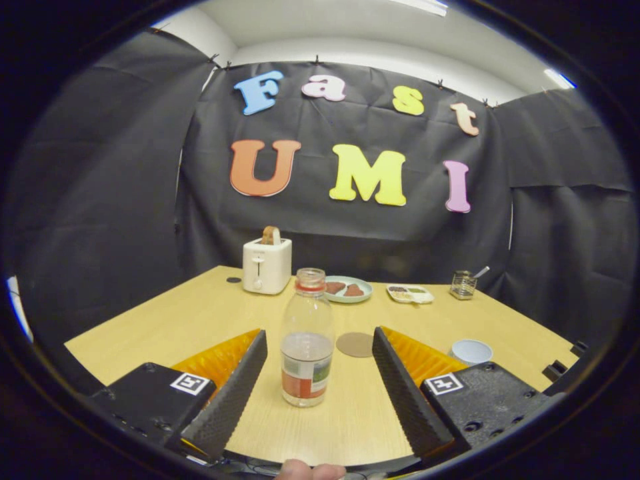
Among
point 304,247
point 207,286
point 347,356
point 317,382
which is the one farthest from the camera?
point 304,247

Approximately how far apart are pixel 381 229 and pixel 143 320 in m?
0.92

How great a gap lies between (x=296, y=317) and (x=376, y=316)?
389mm

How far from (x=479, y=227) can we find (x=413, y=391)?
1.22 meters

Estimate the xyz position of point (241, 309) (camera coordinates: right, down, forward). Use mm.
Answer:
(-201, 200, 505)

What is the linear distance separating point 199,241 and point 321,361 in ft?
2.95

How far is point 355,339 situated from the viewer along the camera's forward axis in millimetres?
406

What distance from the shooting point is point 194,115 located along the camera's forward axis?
0.80 m

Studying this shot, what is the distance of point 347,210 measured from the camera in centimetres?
90.3

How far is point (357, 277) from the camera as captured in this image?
0.91 m

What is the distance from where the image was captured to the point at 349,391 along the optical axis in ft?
0.84

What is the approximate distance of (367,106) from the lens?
0.92 m

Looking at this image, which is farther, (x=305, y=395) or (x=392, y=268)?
(x=392, y=268)

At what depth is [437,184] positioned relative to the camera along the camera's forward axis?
92.5 cm

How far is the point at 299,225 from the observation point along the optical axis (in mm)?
887

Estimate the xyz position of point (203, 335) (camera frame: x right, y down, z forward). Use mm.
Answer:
(-239, 220, 358)

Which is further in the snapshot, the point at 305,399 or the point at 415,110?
the point at 415,110
